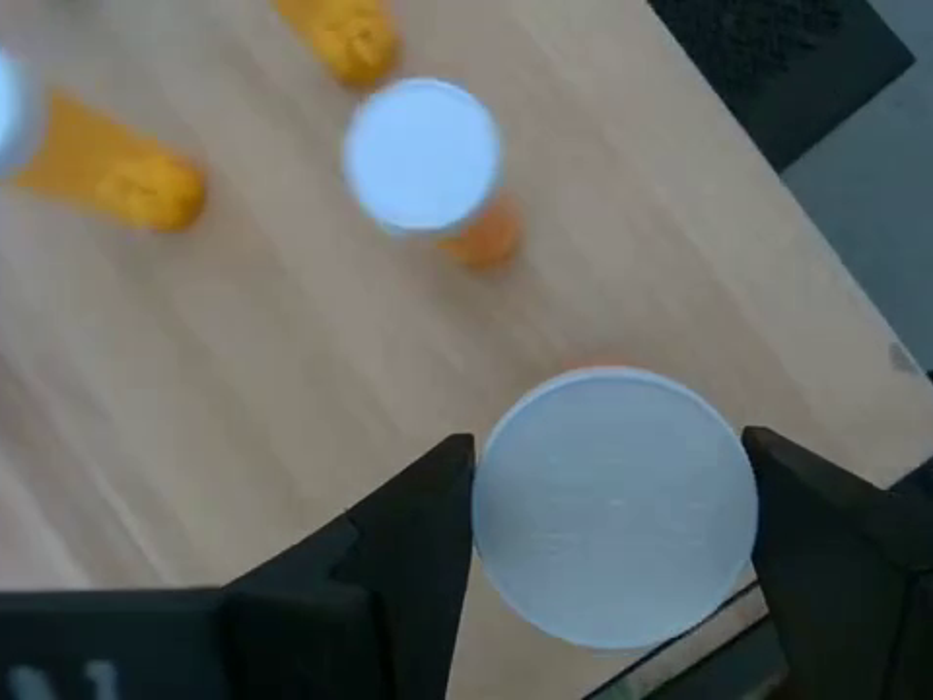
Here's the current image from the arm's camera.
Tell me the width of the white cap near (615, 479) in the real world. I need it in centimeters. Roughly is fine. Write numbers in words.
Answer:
four centimetres
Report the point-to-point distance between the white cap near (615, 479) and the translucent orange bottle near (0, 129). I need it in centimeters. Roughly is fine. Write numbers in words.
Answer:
thirteen centimetres
